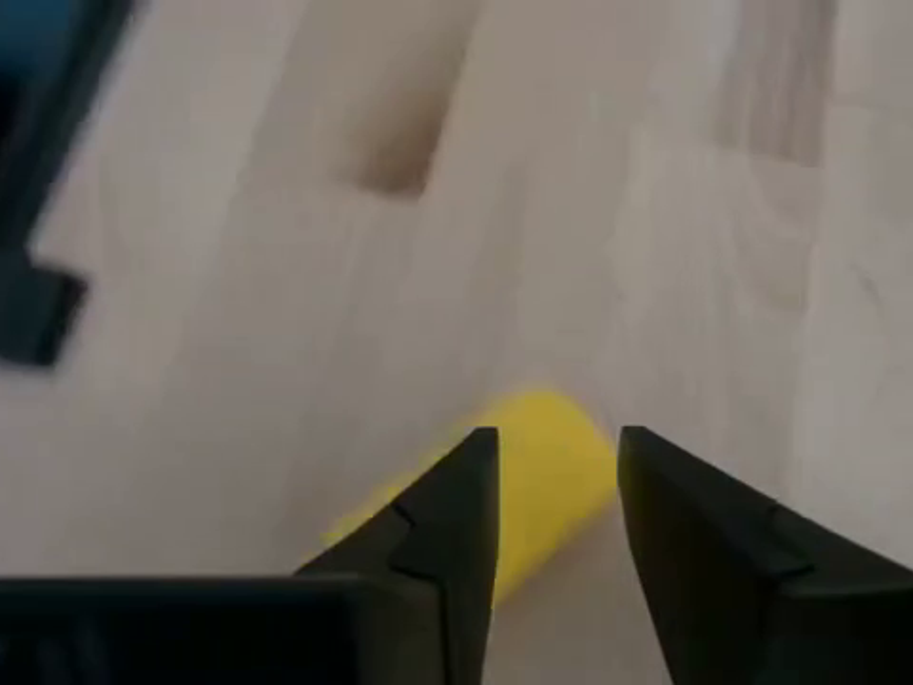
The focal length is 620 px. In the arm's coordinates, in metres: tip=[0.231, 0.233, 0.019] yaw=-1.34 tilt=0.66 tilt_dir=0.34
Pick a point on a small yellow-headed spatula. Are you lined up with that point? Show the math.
Small yellow-headed spatula: pixel (533, 474)
Going straight down, the gripper lands at: (557, 465)
Error right in the picture ≈ -0.006 m
Error up in the picture ≈ -0.002 m
Picture right, in the arm's axes = (cos(yaw), sin(yaw)) = (cos(-1.34), sin(-1.34)) = (0.229, -0.973)
Picture up, in the arm's axes = (-sin(yaw), cos(yaw)) = (0.973, 0.229)
Move = error right × picture right + error up × picture up = -0.006 × (0.229, -0.973) + (-0.002) × (0.973, 0.229) = (-0.003, 0.005) m
Target = tip + move = (0.231, 0.233) + (-0.003, 0.005) = (0.228, 0.238) m
Length of the move = √((-0.003)² + 0.005²) = 0.006 m
Lined up (within 0.02 m)? 0.006 < 0.02, so yes
